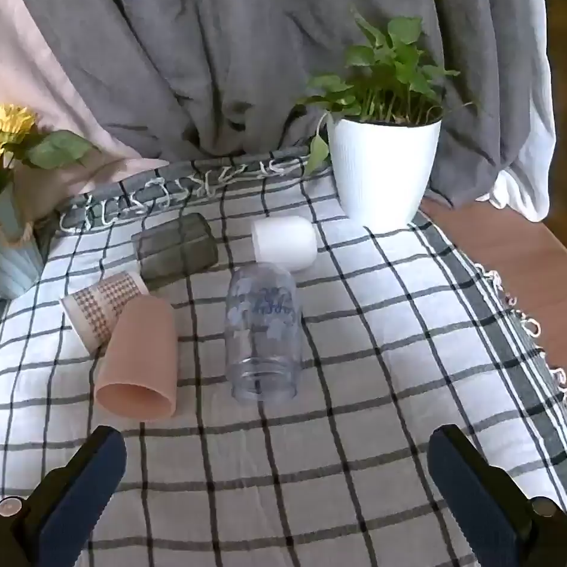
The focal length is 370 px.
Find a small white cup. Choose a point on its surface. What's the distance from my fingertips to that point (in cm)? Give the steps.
Where the fingertips would meet: at (279, 424), depth ~ 12.9 cm
Small white cup: at (285, 241), depth ~ 38.1 cm
Forward = object depth - fingertip depth = 38.1 - 12.9 = 25.2 cm
Right of the fingertips ~ 0.9 cm
Down from the fingertips ~ -12.1 cm
Total distance = sqrt(forward**2 + right**2 + down**2) = sqrt(25.2**2 + 0.9**2 + (-12.1)**2) = 28.0 cm
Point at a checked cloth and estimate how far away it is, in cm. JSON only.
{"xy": [255, 533], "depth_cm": 25.5}
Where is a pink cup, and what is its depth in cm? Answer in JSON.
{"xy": [149, 331], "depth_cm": 32.2}
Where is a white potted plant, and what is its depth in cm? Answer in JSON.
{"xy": [384, 109], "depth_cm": 37.5}
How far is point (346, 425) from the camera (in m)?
0.306
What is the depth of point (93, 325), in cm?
35.0
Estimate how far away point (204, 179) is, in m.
0.537
